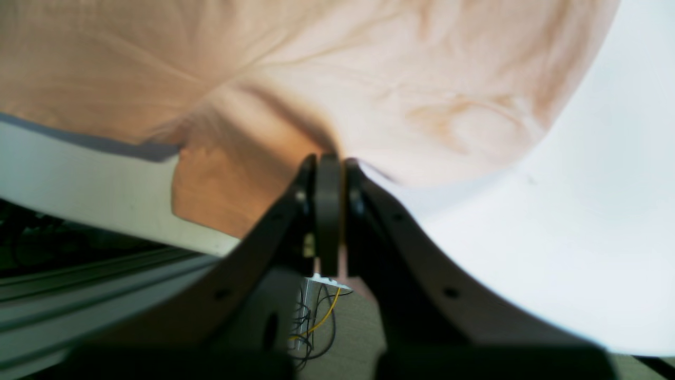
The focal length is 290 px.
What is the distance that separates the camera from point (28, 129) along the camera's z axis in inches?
9.33

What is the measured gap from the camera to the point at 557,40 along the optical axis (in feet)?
0.49

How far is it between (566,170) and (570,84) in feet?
0.15

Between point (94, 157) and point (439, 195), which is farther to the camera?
point (94, 157)

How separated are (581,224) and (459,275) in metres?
0.15

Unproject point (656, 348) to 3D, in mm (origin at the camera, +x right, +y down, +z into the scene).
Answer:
(175, 87, 155)

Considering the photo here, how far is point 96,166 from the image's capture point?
0.22 m

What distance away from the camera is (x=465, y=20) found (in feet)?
0.51

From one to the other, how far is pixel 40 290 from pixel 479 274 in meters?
0.34

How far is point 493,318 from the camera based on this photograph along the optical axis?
5.0 centimetres

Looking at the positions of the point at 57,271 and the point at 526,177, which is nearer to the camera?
the point at 526,177

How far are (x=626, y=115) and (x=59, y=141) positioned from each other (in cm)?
39.4

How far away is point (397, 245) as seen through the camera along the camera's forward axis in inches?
2.76

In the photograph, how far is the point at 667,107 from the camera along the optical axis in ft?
0.51

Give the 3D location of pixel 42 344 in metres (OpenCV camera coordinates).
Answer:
(-0.206, 0.107, 0.197)

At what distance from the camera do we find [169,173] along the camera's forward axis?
0.21 metres

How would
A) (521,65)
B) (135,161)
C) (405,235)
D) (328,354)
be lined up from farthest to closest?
1. (328,354)
2. (135,161)
3. (521,65)
4. (405,235)

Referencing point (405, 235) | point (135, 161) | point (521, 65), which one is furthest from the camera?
point (135, 161)

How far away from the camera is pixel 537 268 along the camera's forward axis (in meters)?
0.17

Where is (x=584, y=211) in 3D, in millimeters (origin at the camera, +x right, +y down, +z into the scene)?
(138, 12, 161)

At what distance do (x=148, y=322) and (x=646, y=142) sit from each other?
0.23 m

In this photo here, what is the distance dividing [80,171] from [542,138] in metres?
0.33

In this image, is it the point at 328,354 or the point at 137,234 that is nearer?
the point at 137,234
